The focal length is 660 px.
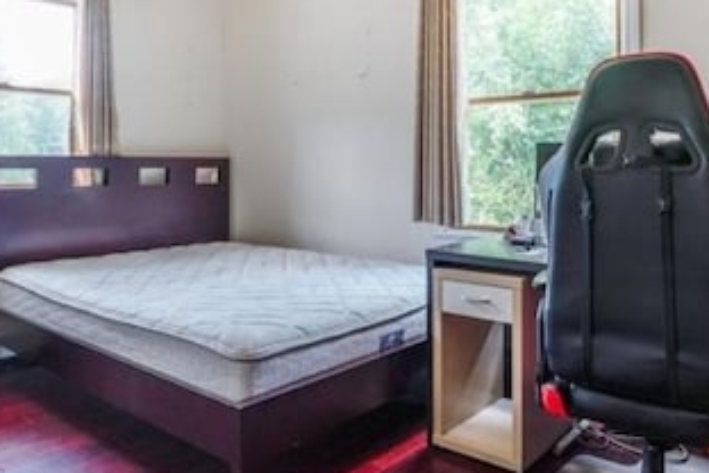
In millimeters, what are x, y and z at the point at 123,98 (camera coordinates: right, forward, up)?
(-1368, 3832, 824)

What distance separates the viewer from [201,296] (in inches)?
98.1

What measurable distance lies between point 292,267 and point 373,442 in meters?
0.98

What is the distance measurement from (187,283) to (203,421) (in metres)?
0.91

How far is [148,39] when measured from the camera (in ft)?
12.9

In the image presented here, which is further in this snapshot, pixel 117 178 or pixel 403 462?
pixel 117 178

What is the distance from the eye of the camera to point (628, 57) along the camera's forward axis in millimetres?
1396

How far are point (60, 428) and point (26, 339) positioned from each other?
1.55 ft

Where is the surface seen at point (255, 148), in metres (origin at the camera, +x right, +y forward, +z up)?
(-0.64, 4.19, 0.57)

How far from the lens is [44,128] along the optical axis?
3536 millimetres

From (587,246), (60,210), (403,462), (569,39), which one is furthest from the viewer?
(60,210)

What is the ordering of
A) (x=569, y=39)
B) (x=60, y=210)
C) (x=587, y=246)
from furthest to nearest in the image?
(x=60, y=210) → (x=569, y=39) → (x=587, y=246)

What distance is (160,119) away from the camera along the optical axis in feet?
13.2

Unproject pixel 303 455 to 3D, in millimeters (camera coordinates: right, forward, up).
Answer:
(-183, 2403, -775)

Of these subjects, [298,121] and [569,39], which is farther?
[298,121]

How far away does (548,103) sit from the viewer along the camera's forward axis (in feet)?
9.57

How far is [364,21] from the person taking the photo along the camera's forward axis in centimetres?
351

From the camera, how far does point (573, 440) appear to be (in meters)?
2.51

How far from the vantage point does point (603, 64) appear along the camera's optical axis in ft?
4.71

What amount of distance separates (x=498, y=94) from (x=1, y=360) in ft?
9.28

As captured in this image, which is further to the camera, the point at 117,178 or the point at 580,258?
the point at 117,178

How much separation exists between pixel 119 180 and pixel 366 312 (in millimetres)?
2047

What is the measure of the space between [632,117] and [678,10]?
1.43 m
